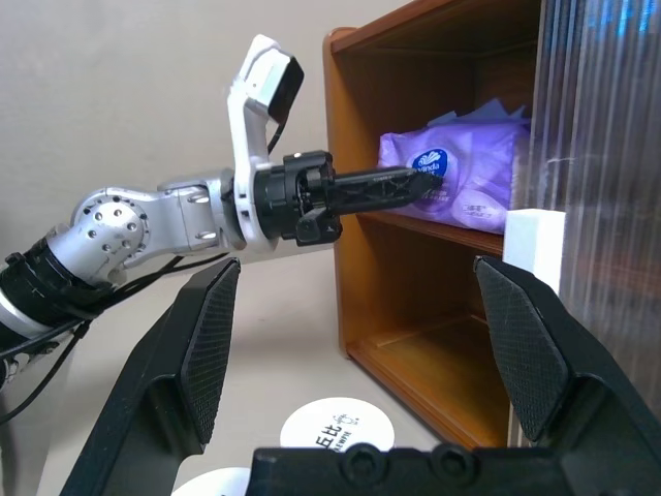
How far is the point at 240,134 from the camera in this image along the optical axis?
26.1 cm

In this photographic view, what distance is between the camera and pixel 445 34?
0.28 metres

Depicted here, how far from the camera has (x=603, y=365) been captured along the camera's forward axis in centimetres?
6.9

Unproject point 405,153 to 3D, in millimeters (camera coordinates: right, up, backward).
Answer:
(57, 66, -284)

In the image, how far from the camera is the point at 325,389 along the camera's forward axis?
0.37 meters

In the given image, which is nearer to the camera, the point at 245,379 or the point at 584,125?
the point at 584,125

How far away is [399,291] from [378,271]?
3.5 centimetres

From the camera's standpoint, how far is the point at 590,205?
6.53 inches

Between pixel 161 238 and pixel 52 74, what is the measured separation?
2.035 feet

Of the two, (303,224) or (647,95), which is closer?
(647,95)

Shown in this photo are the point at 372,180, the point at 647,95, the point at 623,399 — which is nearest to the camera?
the point at 623,399

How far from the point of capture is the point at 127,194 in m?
0.27

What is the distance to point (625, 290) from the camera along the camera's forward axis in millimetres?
161

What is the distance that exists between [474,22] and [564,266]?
163mm

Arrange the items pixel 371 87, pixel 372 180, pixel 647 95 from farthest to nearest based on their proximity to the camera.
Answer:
pixel 371 87, pixel 372 180, pixel 647 95

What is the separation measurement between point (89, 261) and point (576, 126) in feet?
0.93

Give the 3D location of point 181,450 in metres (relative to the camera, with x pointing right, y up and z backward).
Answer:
(-0.027, -0.038, -0.076)

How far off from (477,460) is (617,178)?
14.4cm

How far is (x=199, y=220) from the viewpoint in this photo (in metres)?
0.27

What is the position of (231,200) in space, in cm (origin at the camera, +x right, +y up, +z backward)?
(-6.0, 3.1, -26.7)

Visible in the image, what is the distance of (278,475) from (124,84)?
2.705ft

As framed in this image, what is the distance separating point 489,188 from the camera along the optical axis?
0.746 ft

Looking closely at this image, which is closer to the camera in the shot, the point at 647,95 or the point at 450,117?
the point at 647,95
